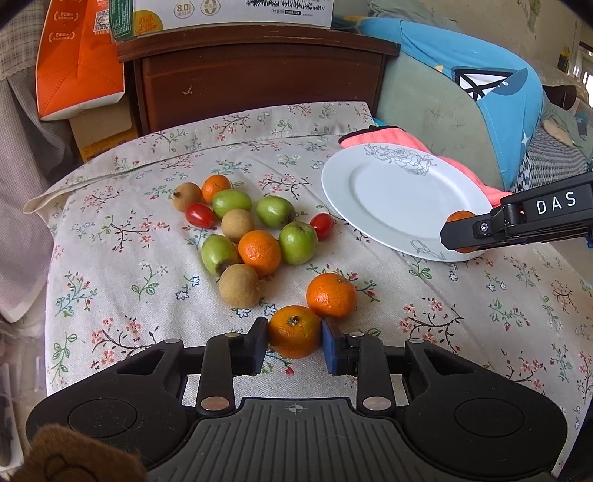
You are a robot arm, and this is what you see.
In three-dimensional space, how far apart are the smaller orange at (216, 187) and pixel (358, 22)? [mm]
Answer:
The distance is about 570 mm.
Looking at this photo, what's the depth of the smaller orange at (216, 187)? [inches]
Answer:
It's 9.7 in away.
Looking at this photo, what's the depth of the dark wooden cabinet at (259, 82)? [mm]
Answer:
372 mm, roughly.
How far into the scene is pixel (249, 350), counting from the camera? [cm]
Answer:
The depth is 10.5 cm.
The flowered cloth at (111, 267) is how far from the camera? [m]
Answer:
I'd say 0.199 m.
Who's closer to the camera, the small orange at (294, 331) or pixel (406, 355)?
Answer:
Pretty sure it's pixel (406, 355).
